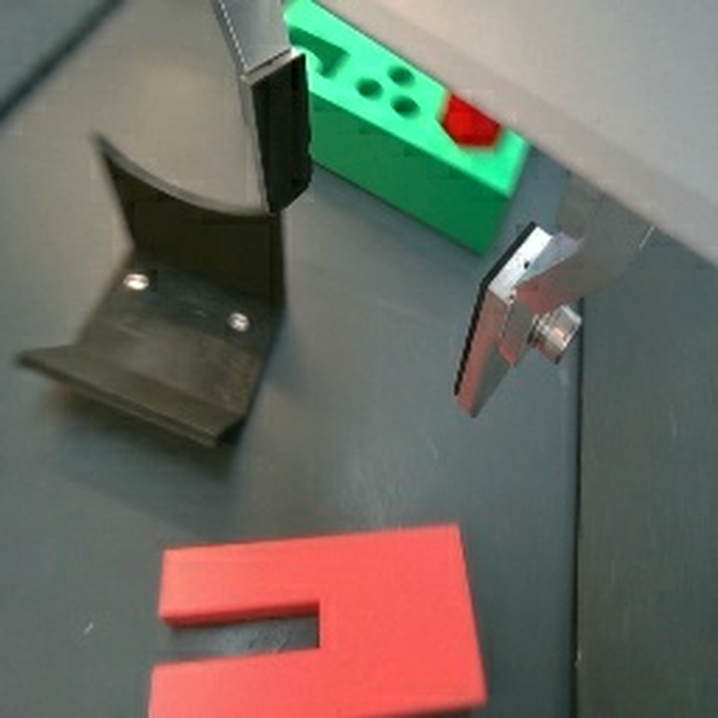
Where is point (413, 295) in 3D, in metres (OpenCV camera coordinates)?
(0.047, -0.035, 0.326)

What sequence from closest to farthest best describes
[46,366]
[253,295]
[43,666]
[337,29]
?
1. [43,666]
2. [46,366]
3. [253,295]
4. [337,29]

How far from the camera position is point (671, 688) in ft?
0.631

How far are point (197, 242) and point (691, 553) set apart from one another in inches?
12.03

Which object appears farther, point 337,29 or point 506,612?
point 337,29

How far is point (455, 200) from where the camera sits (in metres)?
0.331

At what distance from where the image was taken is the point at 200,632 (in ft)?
0.730

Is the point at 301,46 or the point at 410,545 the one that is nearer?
the point at 410,545

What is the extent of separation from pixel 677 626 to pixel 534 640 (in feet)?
0.213

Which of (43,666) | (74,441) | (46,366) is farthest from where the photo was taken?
(74,441)

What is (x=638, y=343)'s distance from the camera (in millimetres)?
280

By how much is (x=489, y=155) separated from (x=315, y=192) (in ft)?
0.456

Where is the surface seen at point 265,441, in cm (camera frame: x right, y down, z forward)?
(-5.3, 3.8, 26.8)

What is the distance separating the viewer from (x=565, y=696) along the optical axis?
0.731ft

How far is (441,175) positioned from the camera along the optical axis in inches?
12.82

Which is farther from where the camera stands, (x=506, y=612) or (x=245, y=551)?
(x=506, y=612)

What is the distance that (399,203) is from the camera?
35.9cm

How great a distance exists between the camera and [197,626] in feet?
0.732

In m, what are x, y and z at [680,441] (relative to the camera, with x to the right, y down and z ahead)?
(0.179, 0.034, 0.235)

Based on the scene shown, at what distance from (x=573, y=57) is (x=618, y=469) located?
0.796ft

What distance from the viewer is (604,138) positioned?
6.2 cm

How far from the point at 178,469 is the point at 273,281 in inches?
4.22

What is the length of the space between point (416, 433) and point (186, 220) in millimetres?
179
